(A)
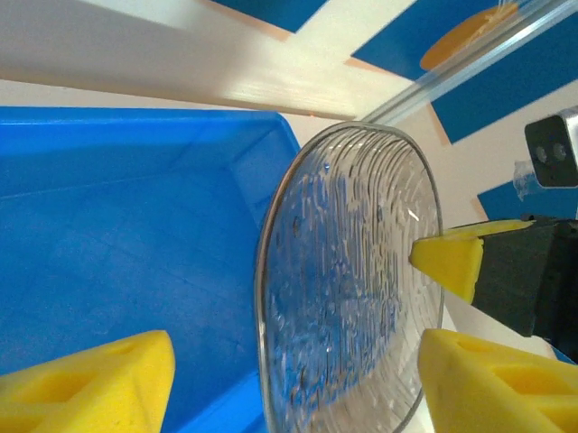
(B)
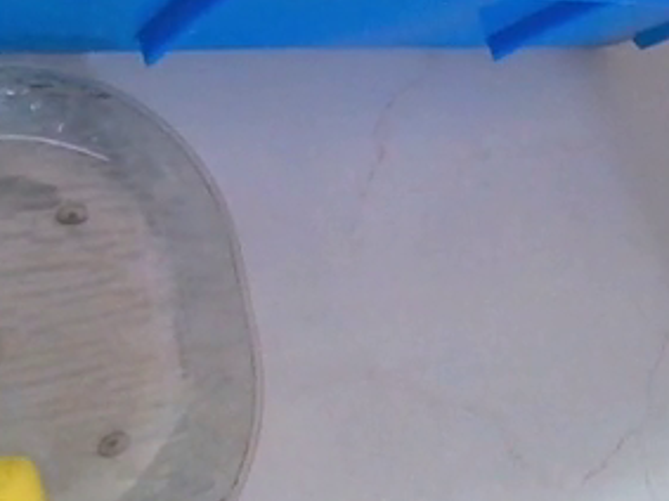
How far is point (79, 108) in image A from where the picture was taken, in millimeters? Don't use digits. Two hundred twenty millimetres
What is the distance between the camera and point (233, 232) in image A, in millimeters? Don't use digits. Three hundred eighty-seven millimetres
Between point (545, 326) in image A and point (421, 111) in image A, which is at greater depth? Point (421, 111) in image A
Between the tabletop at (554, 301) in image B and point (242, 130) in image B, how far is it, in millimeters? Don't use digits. One hundred forty-nine millimetres
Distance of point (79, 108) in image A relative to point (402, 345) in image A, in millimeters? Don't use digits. Two hundred forty millimetres
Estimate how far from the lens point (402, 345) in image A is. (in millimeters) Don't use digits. One hundred ninety-five millimetres
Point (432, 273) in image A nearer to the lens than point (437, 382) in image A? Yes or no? No
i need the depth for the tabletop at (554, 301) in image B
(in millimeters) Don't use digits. Three hundred seventy-four millimetres
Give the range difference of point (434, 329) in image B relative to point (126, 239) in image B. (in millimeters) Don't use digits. Fifty-nine millimetres
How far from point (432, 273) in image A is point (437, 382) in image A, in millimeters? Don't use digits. One hundred twenty millimetres
